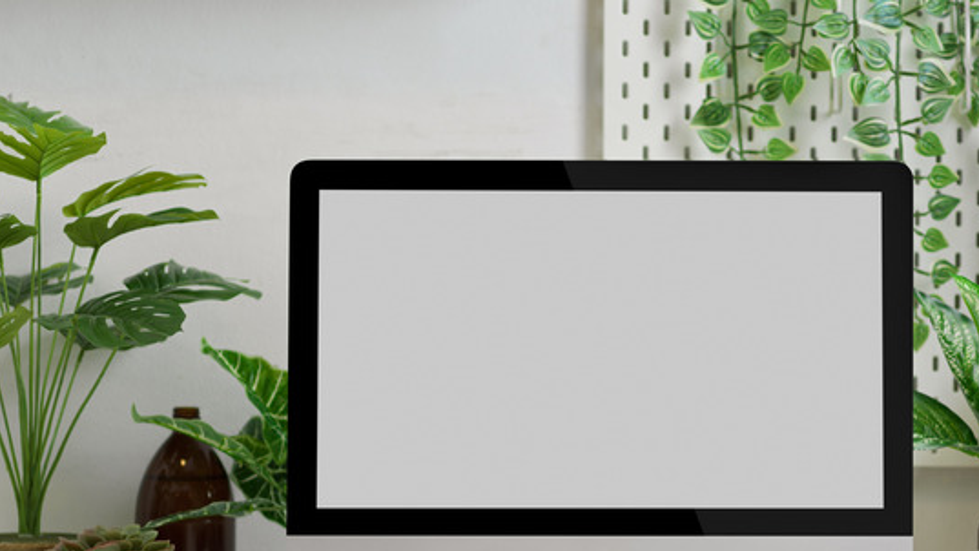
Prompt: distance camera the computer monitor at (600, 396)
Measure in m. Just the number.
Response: 1.92

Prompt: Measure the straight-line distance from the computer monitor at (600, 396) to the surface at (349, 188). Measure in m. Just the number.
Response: 0.27

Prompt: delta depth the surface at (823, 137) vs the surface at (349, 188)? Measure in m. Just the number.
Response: 0.36

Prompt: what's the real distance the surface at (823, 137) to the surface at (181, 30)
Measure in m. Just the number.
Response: 0.64

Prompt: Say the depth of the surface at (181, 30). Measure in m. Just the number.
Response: 2.25

